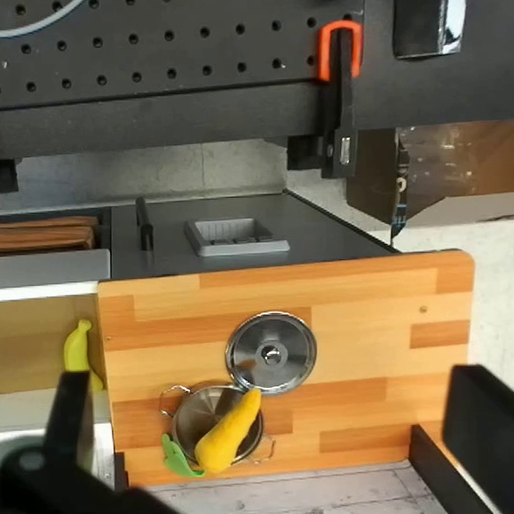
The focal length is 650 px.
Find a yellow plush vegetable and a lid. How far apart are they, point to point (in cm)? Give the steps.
Yellow plush vegetable: pixel (215, 451), depth: about 66.1 cm
Lid: pixel (270, 351), depth: about 68.6 cm
Gap across the image: about 11.7 cm
Depth gap = 68.6 - 66.1 = 2.5 cm
Distance = sqrt(gap across the image^2 + depth gap^2) = sqrt(11.7^2 + 2.5^2) = 12.0 cm
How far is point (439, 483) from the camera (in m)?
0.669
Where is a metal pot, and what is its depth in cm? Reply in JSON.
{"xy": [210, 400], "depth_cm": 69.4}
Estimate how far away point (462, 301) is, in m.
0.684
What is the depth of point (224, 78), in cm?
49.9
